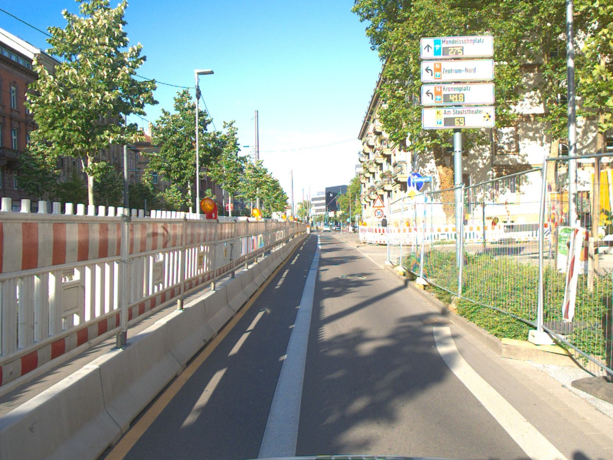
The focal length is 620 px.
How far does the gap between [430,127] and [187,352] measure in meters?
10.3

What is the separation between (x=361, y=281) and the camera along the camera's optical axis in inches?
651

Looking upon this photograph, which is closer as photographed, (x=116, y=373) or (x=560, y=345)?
(x=116, y=373)

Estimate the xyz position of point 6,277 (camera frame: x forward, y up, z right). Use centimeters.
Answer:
(311, -22, -148)

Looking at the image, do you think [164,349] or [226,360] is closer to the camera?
[164,349]

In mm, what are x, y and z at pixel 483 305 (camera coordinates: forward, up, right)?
(9155, -1081, 2649)

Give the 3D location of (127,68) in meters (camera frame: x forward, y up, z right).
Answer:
(12.41, 3.06, -3.56)

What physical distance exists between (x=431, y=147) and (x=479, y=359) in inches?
1066

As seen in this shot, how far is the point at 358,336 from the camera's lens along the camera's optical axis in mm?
8603

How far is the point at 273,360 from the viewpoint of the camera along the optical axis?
23.2 ft

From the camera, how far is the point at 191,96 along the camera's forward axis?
2248 centimetres

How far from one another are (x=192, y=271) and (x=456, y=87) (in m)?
9.83

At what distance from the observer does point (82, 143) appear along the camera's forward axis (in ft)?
40.7

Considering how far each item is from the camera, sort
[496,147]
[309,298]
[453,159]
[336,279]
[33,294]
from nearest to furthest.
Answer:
1. [33,294]
2. [309,298]
3. [336,279]
4. [453,159]
5. [496,147]

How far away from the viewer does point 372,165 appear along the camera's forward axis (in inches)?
3096

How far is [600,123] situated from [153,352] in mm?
41205

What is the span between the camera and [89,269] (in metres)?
4.44

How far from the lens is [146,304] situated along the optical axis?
19.2ft

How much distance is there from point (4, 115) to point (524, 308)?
60000 millimetres

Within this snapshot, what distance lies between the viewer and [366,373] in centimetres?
653

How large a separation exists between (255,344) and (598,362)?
4095 millimetres

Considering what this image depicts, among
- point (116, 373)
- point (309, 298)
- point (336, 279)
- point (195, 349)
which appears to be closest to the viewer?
point (116, 373)

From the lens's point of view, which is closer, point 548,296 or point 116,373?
point 116,373
